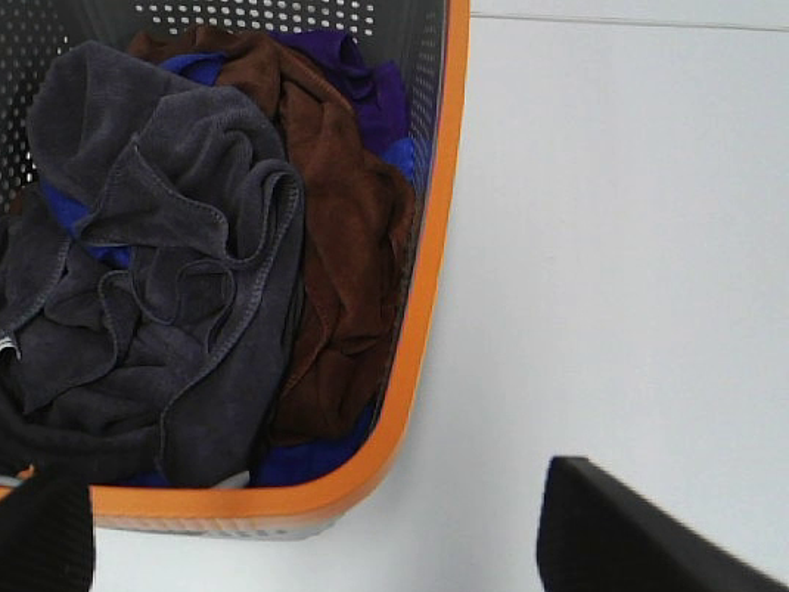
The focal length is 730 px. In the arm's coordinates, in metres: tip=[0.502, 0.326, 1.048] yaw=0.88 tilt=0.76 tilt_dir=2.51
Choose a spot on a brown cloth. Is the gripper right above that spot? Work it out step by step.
Brown cloth: pixel (362, 201)
Where the gripper would land: (330, 590)
Gap right in the picture ≈ 0.019 m
Gap up in the picture ≈ 0.205 m
Picture right, in the arm's axes = (cos(yaw), sin(yaw)) = (cos(0.88), sin(0.88)) = (0.637, 0.771)
Picture up, in the arm's axes = (-sin(yaw), cos(yaw)) = (-0.771, 0.637)
Move = gap right · picture right + gap up · picture up = 0.019 · (0.637, 0.771) + 0.205 · (-0.771, 0.637) = (-0.146, 0.145) m
Target = tip + move = (0.502, 0.326) + (-0.146, 0.145) = (0.356, 0.471) m
Length of the move = √((-0.146)² + 0.145²) = 0.206 m
Lined up (within 0.02 m)? 0.206 ≥ 0.02, so no
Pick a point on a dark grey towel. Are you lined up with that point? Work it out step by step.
Dark grey towel: pixel (137, 368)
Where the gripper would land: (330, 590)
Gap right in the picture ≈ -0.104 m
Gap up in the picture ≈ 0.110 m
Picture right, in the arm's axes = (cos(yaw), sin(yaw)) = (cos(0.88), sin(0.88)) = (0.637, 0.771)
Picture up, in the arm's axes = (-sin(yaw), cos(yaw)) = (-0.771, 0.637)
Move = gap right · picture right + gap up · picture up = -0.104 · (0.637, 0.771) + 0.110 · (-0.771, 0.637) = (-0.151, -0.010) m
Target = tip + move = (0.502, 0.326) + (-0.151, -0.010) = (0.351, 0.316) m
Length of the move = √((-0.151)² + (-0.010)²) = 0.151 m
Lined up (within 0.02 m)? 0.151 ≥ 0.02, so no
